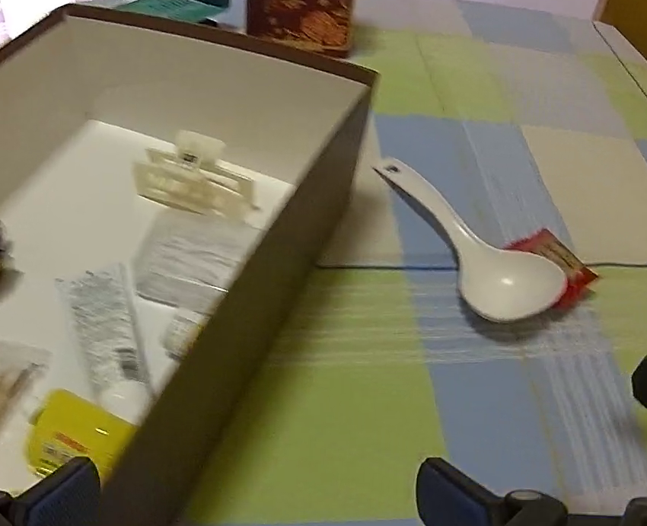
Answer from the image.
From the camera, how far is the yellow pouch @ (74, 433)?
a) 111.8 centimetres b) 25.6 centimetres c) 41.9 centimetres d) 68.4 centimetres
b
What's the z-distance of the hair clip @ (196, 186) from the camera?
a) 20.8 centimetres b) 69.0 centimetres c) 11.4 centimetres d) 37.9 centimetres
d
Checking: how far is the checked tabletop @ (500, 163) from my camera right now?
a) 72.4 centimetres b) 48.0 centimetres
b
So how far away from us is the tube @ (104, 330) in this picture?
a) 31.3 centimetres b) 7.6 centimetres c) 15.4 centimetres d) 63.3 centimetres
a
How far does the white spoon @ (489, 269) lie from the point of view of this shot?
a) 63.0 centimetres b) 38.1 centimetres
b
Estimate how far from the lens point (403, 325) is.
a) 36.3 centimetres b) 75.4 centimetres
a
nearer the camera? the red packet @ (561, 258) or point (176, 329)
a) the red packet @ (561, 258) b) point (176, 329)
b
